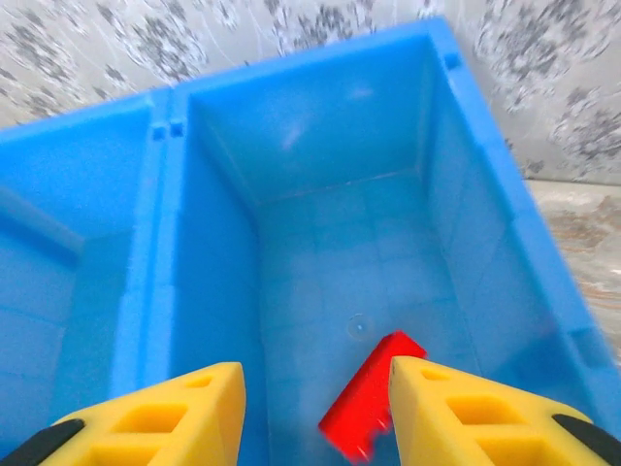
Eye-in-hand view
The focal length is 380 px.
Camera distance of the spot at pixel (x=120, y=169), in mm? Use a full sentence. From where the picture was taken, the spot at pixel (x=120, y=169) is about 246 millimeters away.
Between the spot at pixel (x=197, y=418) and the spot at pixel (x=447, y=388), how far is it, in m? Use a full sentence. As the crow flies, the spot at pixel (x=447, y=388) to the spot at pixel (x=197, y=418) is 0.046 meters.
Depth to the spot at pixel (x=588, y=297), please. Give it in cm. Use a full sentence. In camera coordinates, the spot at pixel (x=588, y=297) has a depth of 22.2 centimeters.
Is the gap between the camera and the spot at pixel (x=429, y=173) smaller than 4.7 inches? No
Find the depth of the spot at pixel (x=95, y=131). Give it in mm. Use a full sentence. From the viewpoint of this photo, the spot at pixel (x=95, y=131) is 220 millimeters away.
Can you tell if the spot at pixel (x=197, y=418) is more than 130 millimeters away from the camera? No
